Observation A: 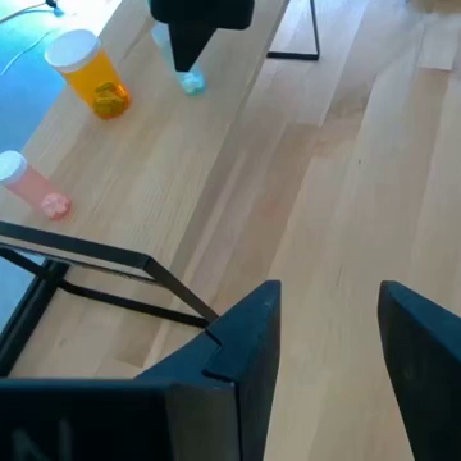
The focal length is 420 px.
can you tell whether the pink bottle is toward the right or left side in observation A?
left
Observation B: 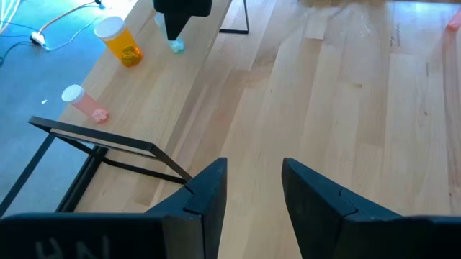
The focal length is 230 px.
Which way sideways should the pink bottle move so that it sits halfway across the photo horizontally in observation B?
right
